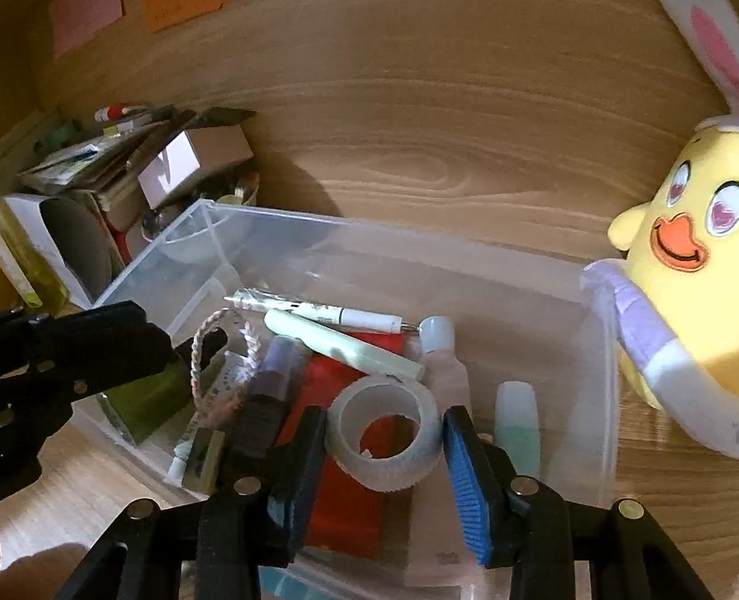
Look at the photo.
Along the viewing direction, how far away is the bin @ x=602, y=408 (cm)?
approximately 11.1cm
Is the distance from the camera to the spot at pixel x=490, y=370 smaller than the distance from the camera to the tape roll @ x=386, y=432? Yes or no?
no
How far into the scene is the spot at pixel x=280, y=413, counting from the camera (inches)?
approximately 6.8in
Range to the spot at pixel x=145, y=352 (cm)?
approximately 10.8cm
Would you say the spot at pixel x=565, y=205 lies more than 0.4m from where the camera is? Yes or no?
no
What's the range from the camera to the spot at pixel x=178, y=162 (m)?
approximately 0.232m
